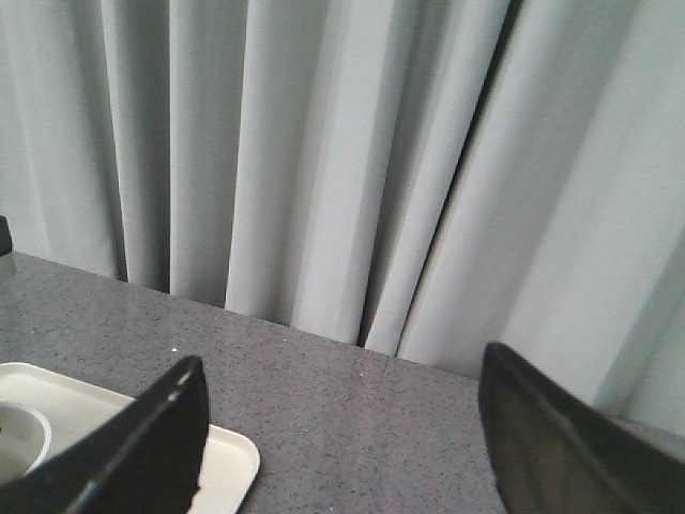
how about the surface at x=208, y=224, is it farther than 40 centimeters from the camera
Reply YES or NO. -> YES
Please estimate how far the surface at x=451, y=256 lies from the surface at x=168, y=39. Measure in centimeters. -> 41.3 centimeters
Tell me if the surface at x=168, y=39 is beyond 200 centimeters from the camera. Reply YES or NO. -> NO
depth from camera for the surface at x=537, y=449
Measure in centimeters. -> It's 8.6 centimeters away.
